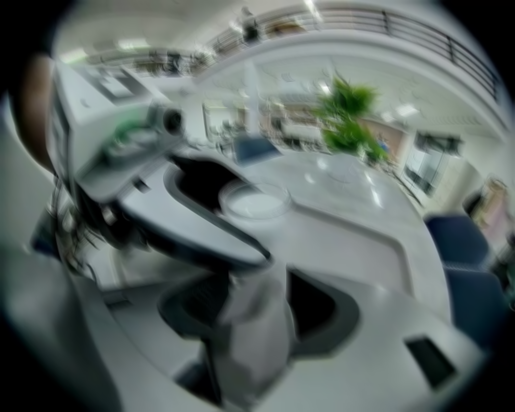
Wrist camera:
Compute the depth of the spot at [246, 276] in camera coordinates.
Roughly 117 mm
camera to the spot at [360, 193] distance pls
Roughly 304 mm
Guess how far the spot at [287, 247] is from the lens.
Roughly 146 mm
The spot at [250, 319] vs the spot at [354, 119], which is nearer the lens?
The spot at [250, 319]
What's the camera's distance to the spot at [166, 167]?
Roughly 92 mm
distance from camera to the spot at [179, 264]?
Roughly 124 mm
